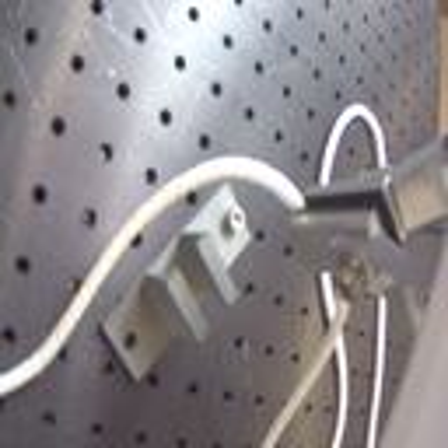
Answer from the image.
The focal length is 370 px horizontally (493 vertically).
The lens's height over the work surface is 16.5 cm.
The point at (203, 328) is 2.8 cm above the work surface.
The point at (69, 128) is 0.0 cm above the work surface.
